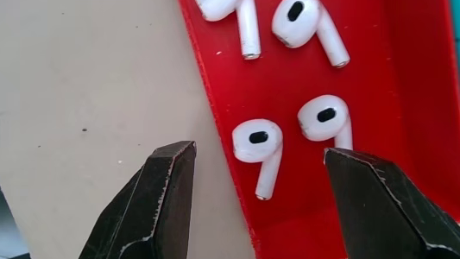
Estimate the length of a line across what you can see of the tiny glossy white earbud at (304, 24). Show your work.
True size: about 3.1 cm
Endpoints: (281, 1), (345, 64)
Apparent size = sqrt((345 - 281)^2 + (64 - 1)^2) = 90 px
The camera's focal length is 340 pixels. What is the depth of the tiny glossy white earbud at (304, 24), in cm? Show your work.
Depth = focal length * true size / apparent size = 340 * 3.1 / 90 = 11.7 cm
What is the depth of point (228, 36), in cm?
11.7
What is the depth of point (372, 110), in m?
0.128
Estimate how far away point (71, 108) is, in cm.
11.7
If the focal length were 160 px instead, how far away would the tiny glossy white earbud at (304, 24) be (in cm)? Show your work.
Depth = focal length * true size / apparent size = 160 * 3.1 / 90 = 5.5 cm
